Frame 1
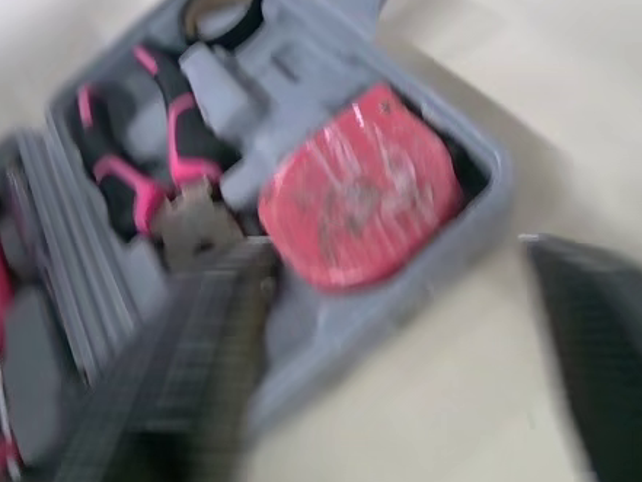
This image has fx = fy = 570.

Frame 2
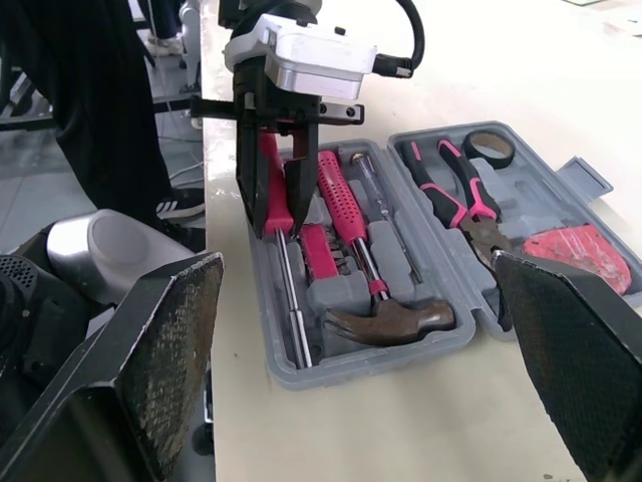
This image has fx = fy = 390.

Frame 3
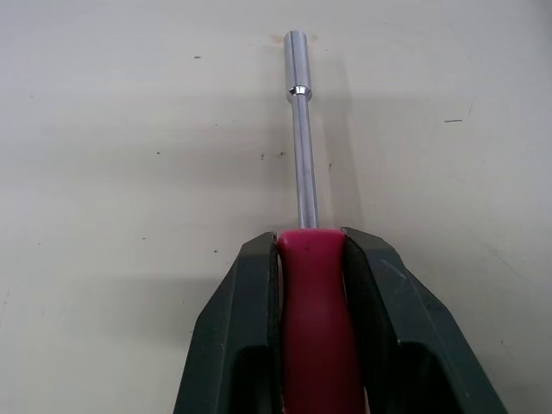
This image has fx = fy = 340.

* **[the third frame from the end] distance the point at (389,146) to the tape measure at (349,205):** 21 millimeters
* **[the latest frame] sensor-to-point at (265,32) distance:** 145 millimeters
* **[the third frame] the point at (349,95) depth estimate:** 131 millimeters
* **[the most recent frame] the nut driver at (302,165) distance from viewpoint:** 113 millimeters
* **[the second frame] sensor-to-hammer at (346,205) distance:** 292 millimeters
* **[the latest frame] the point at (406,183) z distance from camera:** 117 millimeters
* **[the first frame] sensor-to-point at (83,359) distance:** 197 millimeters
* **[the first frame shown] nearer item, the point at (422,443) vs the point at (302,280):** the point at (422,443)
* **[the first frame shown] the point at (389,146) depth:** 166 millimeters
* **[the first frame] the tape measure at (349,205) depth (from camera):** 164 millimeters
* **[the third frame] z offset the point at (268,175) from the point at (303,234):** 28 millimeters
